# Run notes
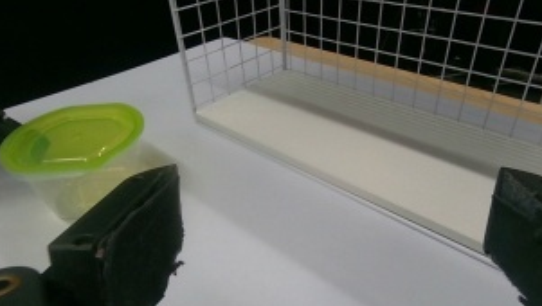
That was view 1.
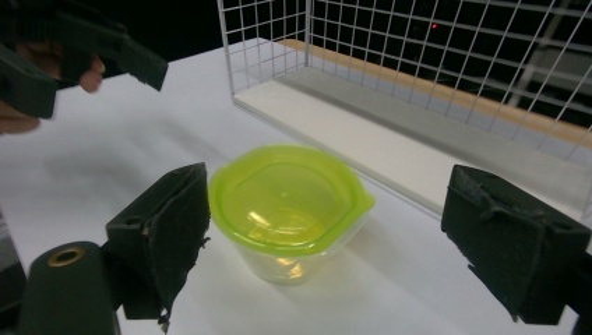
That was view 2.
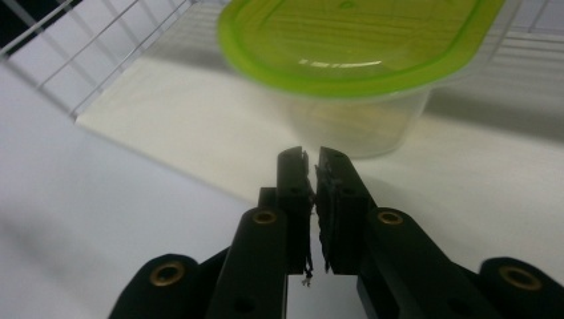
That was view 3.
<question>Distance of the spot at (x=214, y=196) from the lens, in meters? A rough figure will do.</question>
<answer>Roughly 0.17 m.</answer>
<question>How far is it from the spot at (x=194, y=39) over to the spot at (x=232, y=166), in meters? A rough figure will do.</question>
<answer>Roughly 0.14 m.</answer>
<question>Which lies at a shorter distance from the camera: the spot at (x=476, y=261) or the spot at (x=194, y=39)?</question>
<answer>The spot at (x=476, y=261).</answer>
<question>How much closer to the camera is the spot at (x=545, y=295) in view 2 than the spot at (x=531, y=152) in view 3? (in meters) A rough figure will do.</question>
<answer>0.06 m.</answer>
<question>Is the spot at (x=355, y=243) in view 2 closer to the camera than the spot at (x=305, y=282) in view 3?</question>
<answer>No.</answer>
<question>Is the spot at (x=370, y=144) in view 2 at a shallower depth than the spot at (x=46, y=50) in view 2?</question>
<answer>No.</answer>
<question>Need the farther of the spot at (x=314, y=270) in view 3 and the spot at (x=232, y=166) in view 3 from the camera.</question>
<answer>The spot at (x=232, y=166) in view 3.</answer>
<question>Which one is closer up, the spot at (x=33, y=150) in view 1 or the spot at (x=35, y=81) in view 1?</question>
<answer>The spot at (x=33, y=150) in view 1.</answer>
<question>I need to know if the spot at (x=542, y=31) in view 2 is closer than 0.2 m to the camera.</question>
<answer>No.</answer>
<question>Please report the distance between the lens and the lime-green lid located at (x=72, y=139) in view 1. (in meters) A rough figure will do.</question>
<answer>Roughly 0.32 m.</answer>
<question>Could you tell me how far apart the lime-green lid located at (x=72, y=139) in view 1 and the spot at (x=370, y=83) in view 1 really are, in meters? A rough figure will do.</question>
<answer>Roughly 0.33 m.</answer>
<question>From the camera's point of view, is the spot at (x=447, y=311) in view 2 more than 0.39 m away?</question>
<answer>No.</answer>
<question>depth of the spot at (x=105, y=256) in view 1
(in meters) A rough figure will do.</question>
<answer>Roughly 0.06 m.</answer>
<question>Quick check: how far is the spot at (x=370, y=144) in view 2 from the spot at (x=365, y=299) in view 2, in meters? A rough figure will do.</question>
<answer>Roughly 0.17 m.</answer>
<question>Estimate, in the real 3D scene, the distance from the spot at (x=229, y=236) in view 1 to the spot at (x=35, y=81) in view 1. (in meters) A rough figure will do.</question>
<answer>Roughly 0.58 m.</answer>
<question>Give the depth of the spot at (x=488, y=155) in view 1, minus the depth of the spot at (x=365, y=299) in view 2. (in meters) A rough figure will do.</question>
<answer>0.13 m.</answer>
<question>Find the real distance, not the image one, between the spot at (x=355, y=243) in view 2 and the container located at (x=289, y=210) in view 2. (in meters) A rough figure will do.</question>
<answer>Roughly 0.08 m.</answer>
